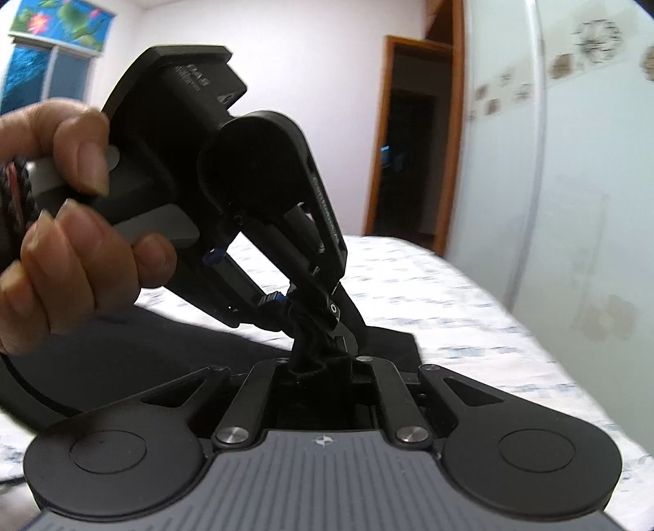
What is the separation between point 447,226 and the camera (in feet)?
4.822

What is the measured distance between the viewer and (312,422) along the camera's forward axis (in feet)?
0.293

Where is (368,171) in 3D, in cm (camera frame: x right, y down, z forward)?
(36.0, -90.5, 250.8)

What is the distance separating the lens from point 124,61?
2132 mm

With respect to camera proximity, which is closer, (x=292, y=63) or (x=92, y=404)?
(x=92, y=404)

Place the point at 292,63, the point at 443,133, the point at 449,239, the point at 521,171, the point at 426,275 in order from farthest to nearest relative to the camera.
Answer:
1. the point at 443,133
2. the point at 292,63
3. the point at 449,239
4. the point at 521,171
5. the point at 426,275

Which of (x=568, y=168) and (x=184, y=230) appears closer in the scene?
(x=184, y=230)

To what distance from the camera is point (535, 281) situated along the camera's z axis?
0.625 m

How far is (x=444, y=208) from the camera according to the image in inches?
57.83

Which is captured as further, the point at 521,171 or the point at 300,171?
the point at 521,171

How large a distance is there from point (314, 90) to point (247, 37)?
90.9 centimetres

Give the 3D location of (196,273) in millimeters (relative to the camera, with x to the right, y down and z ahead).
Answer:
(-69, -2, 153)

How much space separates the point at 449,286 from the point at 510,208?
0.581 m

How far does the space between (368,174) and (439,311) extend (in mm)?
2371

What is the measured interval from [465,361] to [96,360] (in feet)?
1.018

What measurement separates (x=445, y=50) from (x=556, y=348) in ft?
9.067

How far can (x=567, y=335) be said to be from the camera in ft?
1.534

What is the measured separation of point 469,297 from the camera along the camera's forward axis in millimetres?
382

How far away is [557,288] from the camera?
532 mm

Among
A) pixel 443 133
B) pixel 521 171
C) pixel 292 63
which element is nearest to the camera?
pixel 521 171

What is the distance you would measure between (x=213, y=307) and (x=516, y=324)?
327 mm

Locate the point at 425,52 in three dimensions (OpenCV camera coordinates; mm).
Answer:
(921, -2088, 2171)

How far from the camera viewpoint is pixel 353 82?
2.264m
